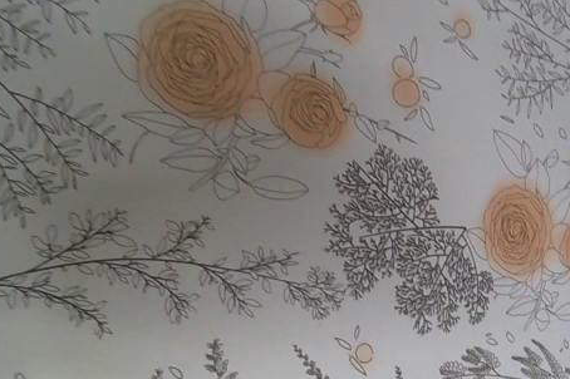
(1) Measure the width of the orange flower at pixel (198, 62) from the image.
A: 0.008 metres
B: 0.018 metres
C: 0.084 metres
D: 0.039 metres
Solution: D
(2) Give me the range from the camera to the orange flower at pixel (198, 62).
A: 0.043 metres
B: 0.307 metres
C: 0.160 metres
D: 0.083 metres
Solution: C
